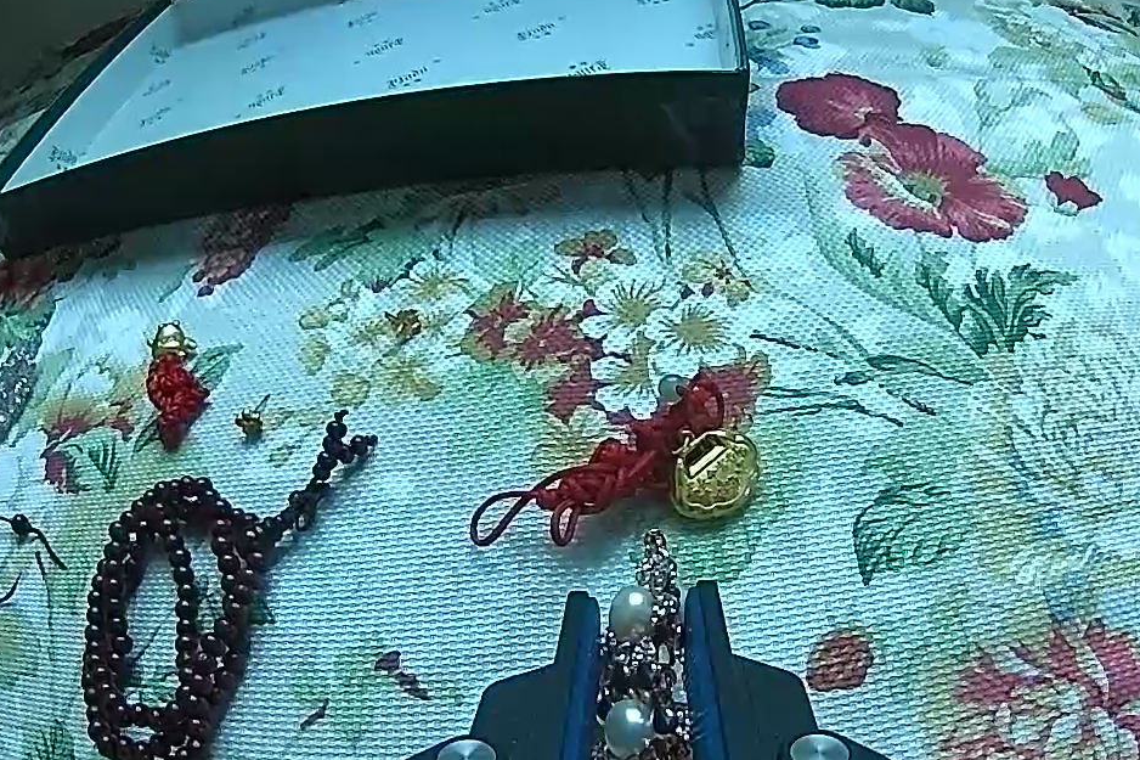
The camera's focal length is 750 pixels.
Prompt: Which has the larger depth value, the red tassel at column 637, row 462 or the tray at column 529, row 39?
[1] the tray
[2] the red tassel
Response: 1

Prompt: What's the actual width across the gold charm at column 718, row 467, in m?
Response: 0.018 m.

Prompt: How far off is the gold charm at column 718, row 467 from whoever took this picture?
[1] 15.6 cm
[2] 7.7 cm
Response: 1

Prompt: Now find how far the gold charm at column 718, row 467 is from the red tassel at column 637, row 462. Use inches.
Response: 0.7 in.

